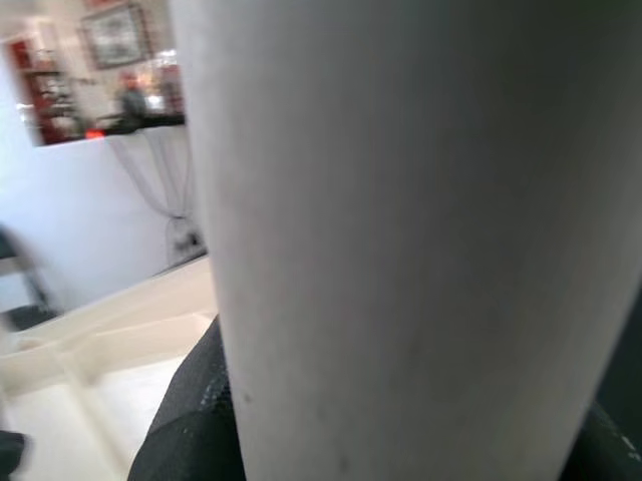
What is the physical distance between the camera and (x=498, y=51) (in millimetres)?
43

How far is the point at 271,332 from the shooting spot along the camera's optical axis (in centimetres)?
5.6

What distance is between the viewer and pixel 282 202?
4.9cm

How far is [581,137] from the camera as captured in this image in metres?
0.045

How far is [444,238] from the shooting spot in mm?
47

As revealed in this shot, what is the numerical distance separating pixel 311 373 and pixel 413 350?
0.048 feet

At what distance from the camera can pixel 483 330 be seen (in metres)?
0.050

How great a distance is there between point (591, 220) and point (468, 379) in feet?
0.080

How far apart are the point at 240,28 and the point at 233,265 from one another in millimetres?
29

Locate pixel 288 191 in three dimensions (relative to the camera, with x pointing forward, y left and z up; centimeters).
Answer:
(4.9, 0.4, 0.5)

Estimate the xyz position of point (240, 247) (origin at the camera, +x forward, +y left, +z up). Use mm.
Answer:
(54, 11, -1)

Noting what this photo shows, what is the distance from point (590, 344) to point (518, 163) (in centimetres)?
2.8

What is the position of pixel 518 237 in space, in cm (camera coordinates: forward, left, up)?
(4.7, -2.2, 0.0)

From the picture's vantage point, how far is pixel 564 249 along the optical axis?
0.048m

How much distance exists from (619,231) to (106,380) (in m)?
0.330

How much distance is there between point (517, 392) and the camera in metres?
0.054

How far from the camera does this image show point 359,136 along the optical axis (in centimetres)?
4.5

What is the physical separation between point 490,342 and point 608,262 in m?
0.018
